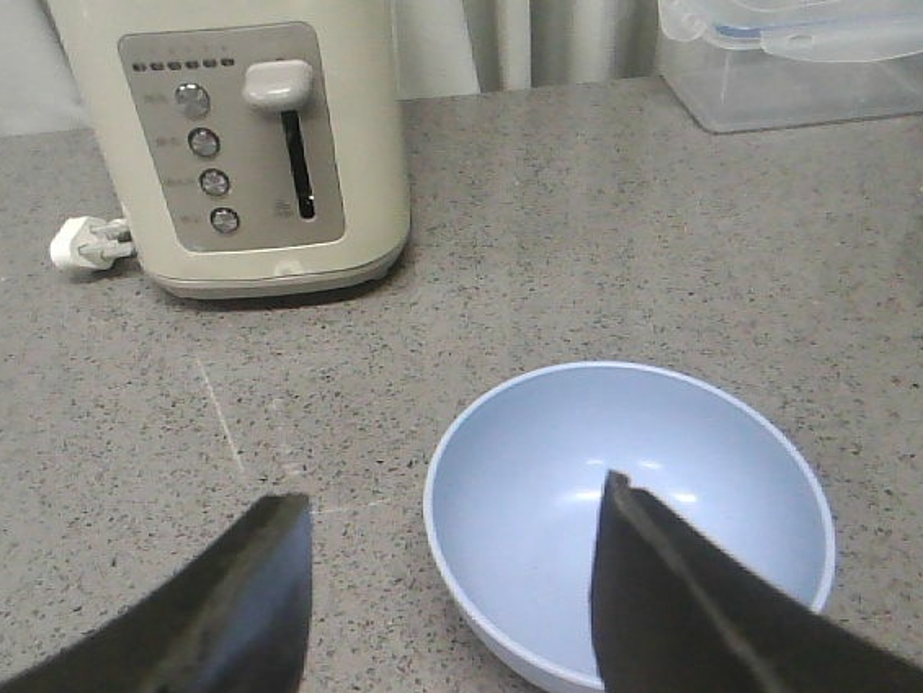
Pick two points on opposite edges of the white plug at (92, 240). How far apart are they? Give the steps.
Real size ≈ 3.0 cm
Endpoints: (92, 218), (92, 270)
Size in the image = 270 - 218 = 52 px
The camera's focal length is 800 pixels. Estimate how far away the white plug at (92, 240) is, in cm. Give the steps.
Distance from the camera = focal length × real size / size in the image = 800 × 3.0 / 52 = 46.2 cm
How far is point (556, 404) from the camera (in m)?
0.32
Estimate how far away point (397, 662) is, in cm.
29.1
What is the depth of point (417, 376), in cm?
39.9
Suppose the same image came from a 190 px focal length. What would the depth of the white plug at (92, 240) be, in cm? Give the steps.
Distance from the camera = focal length × real size / size in the image = 190 × 3.0 / 52 = 11.0 cm
